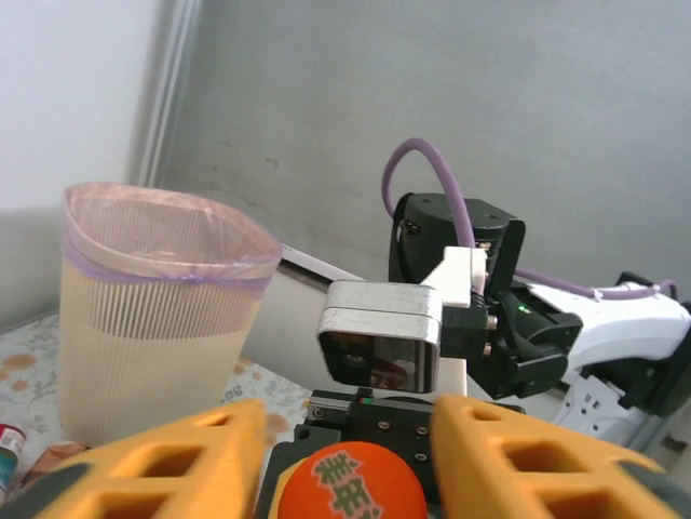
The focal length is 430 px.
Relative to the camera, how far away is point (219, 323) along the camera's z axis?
1.762ft

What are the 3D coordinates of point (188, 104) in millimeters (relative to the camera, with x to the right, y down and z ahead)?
(-314, -320, 872)

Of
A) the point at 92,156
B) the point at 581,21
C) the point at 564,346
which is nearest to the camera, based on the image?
the point at 564,346

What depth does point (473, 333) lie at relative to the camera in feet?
0.474

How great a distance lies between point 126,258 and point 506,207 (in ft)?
2.031

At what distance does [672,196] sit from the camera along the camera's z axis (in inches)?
26.91

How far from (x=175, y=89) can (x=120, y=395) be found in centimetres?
59.2

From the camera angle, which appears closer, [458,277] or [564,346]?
[458,277]

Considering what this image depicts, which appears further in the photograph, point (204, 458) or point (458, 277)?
point (458, 277)

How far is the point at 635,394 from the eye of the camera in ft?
1.358

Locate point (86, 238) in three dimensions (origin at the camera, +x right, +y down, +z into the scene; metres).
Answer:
(-0.265, -0.022, 0.440)

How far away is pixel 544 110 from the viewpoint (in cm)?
70.7

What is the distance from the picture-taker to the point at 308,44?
0.784m

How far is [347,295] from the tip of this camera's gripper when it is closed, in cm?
5.9

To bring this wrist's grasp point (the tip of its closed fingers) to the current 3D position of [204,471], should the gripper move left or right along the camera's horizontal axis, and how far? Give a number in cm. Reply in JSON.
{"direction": "left", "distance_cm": 2.2}

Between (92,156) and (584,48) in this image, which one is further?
(92,156)

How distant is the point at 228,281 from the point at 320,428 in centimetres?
34.7

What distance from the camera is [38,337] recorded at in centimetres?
69.7

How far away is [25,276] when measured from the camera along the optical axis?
73.9 centimetres

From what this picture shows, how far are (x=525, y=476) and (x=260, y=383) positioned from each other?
0.778 meters

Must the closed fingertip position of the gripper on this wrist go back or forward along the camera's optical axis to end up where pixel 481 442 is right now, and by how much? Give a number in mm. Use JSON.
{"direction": "back", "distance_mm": 24}

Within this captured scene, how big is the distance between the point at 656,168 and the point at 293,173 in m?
0.631

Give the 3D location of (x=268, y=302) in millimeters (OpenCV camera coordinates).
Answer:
(-163, 96, 959)

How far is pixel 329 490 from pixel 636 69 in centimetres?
81.8

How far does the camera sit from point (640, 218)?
0.704 meters

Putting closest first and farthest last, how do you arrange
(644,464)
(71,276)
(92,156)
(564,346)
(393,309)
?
(644,464) < (393,309) < (564,346) < (71,276) < (92,156)

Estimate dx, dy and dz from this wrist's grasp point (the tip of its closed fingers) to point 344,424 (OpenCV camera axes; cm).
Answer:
(0.0, 3.6, 8.9)
